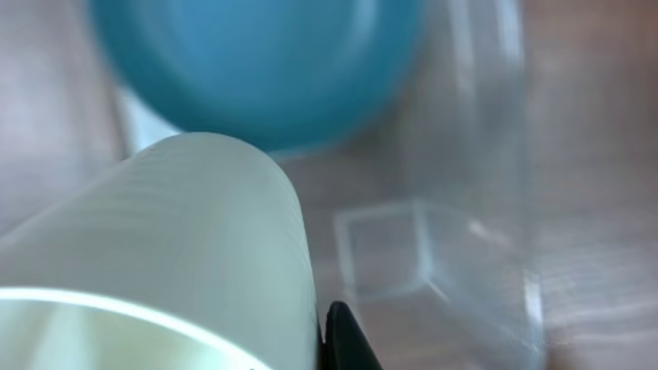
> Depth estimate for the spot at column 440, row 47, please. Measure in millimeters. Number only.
348
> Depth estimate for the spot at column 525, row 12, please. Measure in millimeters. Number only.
354
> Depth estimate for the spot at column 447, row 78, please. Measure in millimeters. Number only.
353
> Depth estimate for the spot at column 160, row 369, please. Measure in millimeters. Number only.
111
